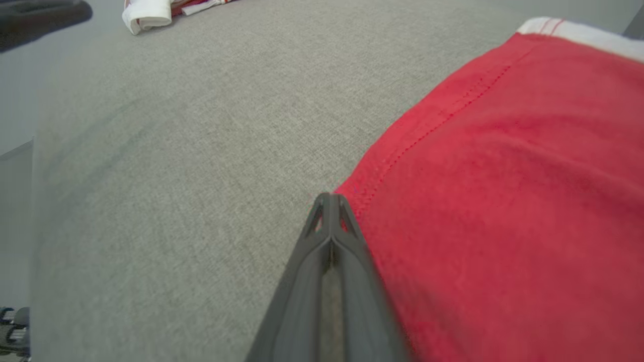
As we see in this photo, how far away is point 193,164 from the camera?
0.465 ft

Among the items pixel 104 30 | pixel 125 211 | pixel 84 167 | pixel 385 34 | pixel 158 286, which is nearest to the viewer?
pixel 158 286

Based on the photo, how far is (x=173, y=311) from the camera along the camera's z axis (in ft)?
0.321

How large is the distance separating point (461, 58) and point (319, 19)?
13.9 centimetres

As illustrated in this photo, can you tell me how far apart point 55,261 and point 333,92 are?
0.184m

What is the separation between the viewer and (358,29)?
216 millimetres

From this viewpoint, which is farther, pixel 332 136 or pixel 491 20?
pixel 491 20

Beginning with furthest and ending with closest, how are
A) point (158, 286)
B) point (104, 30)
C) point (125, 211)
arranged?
point (104, 30)
point (125, 211)
point (158, 286)

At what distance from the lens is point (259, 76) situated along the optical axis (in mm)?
185

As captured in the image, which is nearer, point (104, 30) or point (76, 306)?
point (76, 306)

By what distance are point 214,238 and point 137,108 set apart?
0.479ft

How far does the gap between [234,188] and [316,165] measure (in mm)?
43

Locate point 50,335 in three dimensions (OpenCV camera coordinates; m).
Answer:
(-0.122, 0.070, 0.103)

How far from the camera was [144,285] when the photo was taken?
107mm

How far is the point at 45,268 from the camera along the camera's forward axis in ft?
0.408

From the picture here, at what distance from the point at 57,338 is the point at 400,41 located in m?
0.270

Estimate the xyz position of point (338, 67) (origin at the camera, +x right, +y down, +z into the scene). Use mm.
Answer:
(12, -81, 179)

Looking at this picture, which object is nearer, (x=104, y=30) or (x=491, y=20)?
(x=491, y=20)

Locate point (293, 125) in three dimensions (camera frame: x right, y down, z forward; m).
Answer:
(-0.017, -0.032, 0.147)

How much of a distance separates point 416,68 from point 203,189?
0.155 m

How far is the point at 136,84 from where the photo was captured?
0.212 metres

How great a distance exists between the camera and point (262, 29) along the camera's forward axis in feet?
0.781

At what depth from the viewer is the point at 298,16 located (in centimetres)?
24.9
